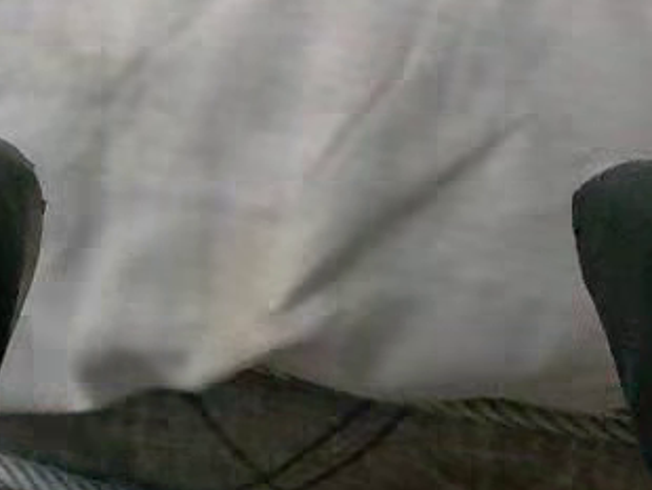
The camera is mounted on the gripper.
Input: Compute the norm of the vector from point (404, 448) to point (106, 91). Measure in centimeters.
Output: Around 13.2 centimeters, point to point.
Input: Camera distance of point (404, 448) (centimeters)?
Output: Its depth is about 24.7 centimeters.
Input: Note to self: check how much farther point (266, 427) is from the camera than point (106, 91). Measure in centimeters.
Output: Something like 7.2 centimeters.
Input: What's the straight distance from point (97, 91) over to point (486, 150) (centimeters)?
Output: Straight line: 8.0 centimeters.
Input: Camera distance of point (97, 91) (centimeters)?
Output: Close to 17.4 centimeters.
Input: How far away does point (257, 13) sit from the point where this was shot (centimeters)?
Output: Its depth is about 16.2 centimeters.
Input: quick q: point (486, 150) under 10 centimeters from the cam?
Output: no
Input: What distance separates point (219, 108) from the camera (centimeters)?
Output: Approximately 16.7 centimeters.
